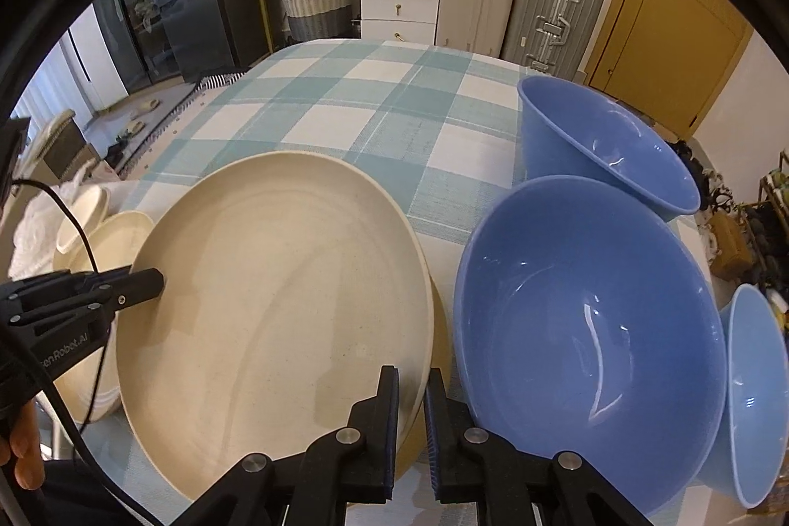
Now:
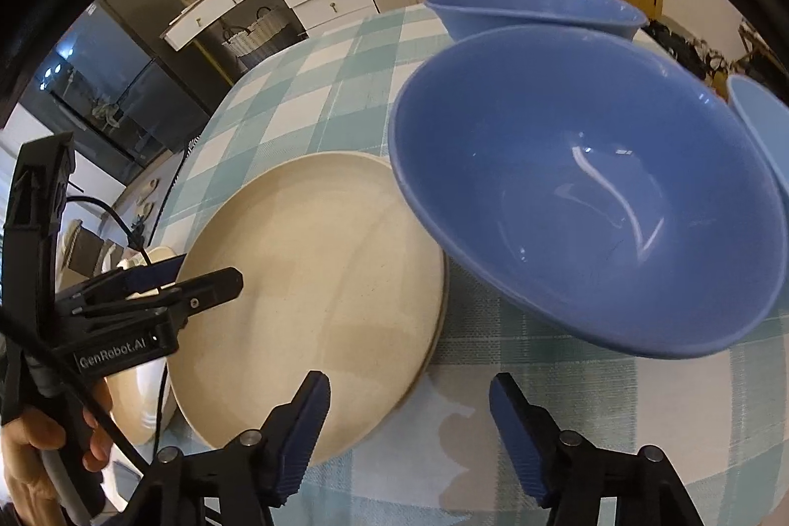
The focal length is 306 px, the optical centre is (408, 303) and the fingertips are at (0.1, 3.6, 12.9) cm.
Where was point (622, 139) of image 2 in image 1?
[624, 315]
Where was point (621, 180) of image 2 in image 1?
[607, 346]
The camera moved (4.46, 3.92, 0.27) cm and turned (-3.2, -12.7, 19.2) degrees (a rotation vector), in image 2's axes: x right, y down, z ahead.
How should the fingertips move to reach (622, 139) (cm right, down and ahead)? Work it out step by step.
In image 1: (624, 315)
Lens distortion: too large to triangulate
Depth: about 13.6 cm
Right of the camera: about 13.5 cm
Down from the camera: about -10.3 cm
Offset = (right, down, depth) - fingertips = (13.5, -10.3, 13.6) - (0.1, 3.6, 12.9) = (13.4, -13.9, 0.7) cm
Would the fingertips close on that exact spot? no
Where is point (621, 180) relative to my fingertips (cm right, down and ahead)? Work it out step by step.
In image 1: (607, 346)
Lens distortion: too large to triangulate
Depth: about 14.3 cm
Right of the camera: about 13.1 cm
Down from the camera: about -7.6 cm
Offset = (right, down, depth) - fingertips = (13.1, -7.6, 14.3) - (0.1, 3.6, 12.9) = (13.0, -11.2, 1.4) cm
Would the fingertips close on that exact spot? no
